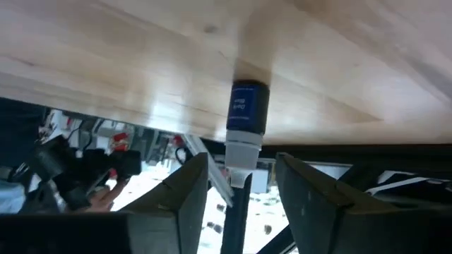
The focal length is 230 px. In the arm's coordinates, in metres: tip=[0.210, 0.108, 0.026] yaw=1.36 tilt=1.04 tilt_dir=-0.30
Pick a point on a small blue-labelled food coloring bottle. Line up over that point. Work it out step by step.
Small blue-labelled food coloring bottle: pixel (248, 108)
Going straight down, the gripper lands at: (246, 164)
Gap right in the image ≈ -0.004 m
Gap up in the image ≈ 0.009 m
Image right, in the arm's axes = (cos(yaw), sin(yaw)) = (cos(1.36), sin(1.36)) = (0.209, 0.978)
Image up, in the arm's axes = (-sin(yaw), cos(yaw)) = (-0.978, 0.209)
Move = gap right * image right + gap up * image up = -0.004 * (0.209, 0.978) + 0.009 * (-0.978, 0.209) = (-0.010, -0.002) m
Goal = tip + move = (0.210, 0.108) + (-0.010, -0.002) = (0.200, 0.106) m
Length of the move = sqrt((-0.010)^2 + (-0.002)^2) = 0.010 m
Already lined up (within 0.02 m)? 0.010 < 0.02, so yes
